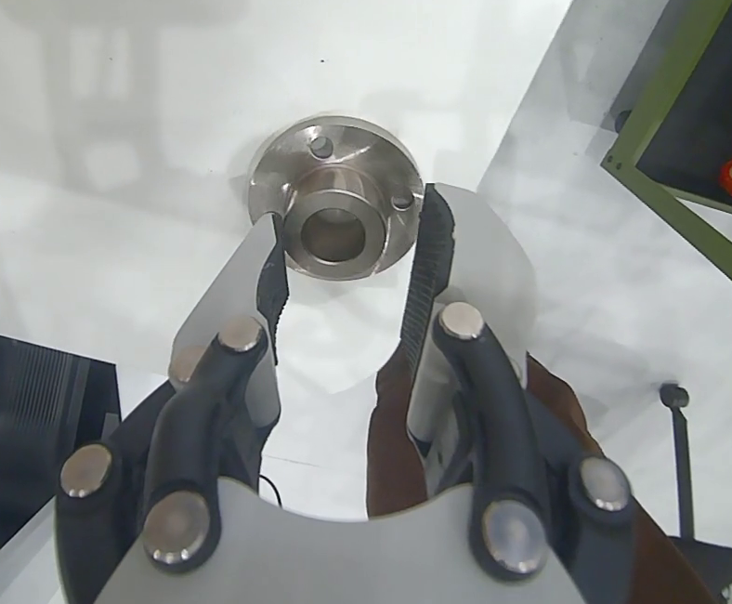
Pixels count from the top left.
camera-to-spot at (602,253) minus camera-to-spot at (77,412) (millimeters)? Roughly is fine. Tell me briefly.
Roughly 242 mm farther from the camera.

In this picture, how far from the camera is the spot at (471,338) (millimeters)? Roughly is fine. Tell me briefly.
85 mm, roughly.

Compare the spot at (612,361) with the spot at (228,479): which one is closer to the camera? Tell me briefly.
That's the spot at (228,479).

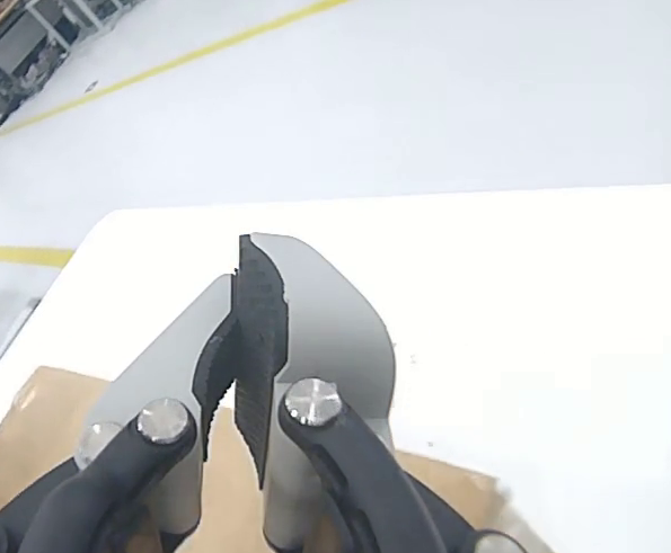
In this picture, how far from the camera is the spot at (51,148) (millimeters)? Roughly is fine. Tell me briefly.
3239 mm, roughly.

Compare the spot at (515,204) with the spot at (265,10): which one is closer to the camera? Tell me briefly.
That's the spot at (515,204).

